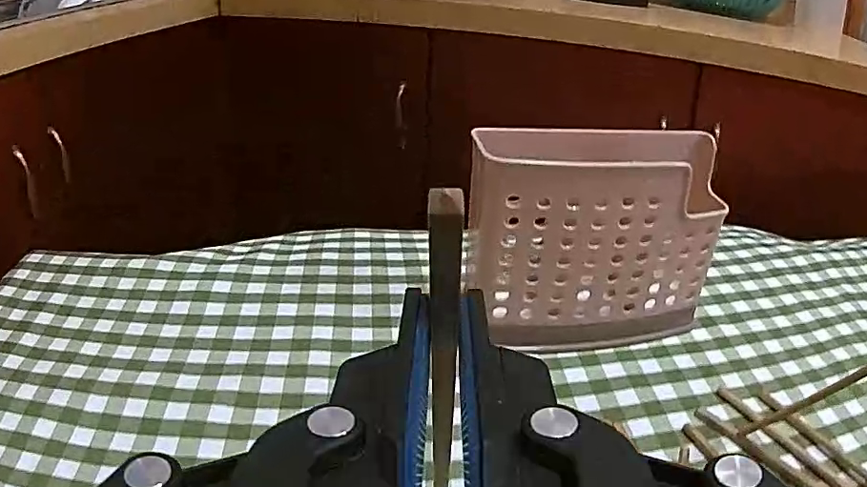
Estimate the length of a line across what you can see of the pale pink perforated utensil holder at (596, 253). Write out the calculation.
True size ≈ 15.6 cm
Opposite edges: (594, 346), (597, 129)
Size in the image = √((597 - 594)² + (346 - 129)²) = 217 px
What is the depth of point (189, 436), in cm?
29.8
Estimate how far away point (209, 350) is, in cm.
37.7
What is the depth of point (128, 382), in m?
0.33
